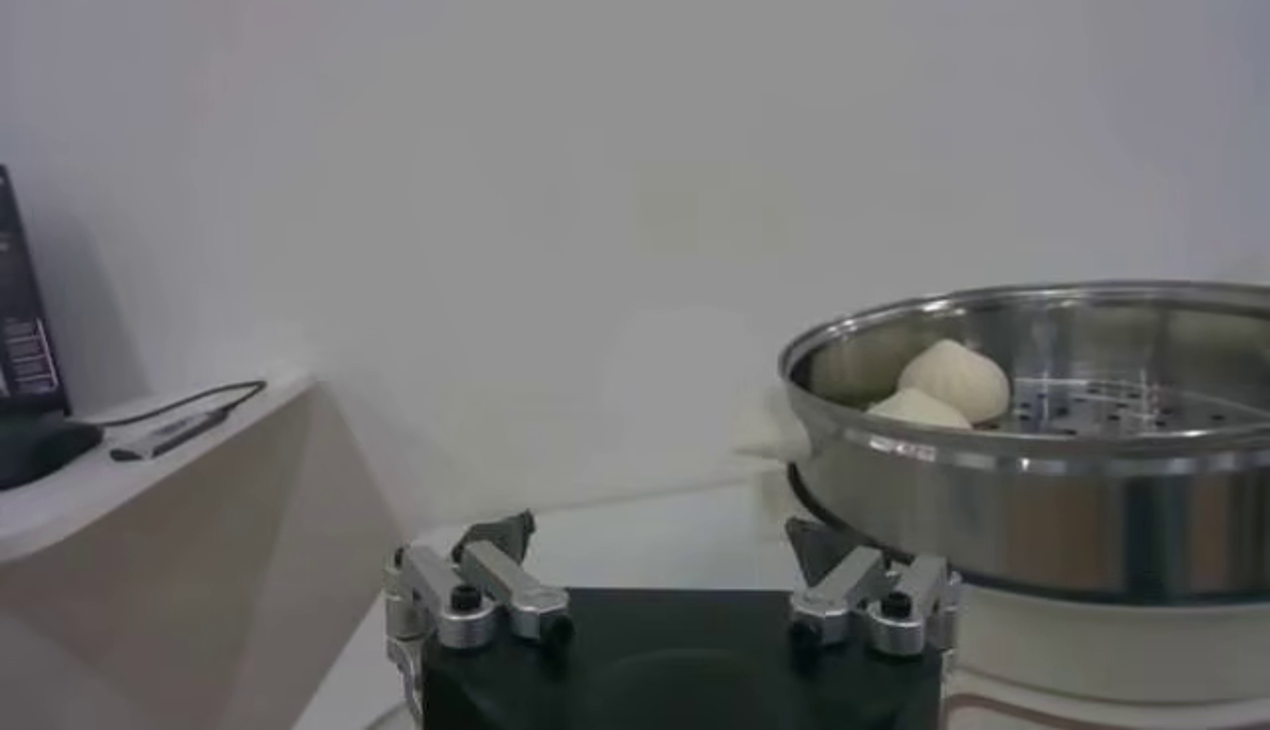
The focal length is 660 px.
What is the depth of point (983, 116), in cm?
62.0
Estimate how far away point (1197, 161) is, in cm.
62.5
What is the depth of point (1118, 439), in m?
0.24
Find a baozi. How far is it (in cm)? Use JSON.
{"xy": [949, 371], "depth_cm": 46.8}
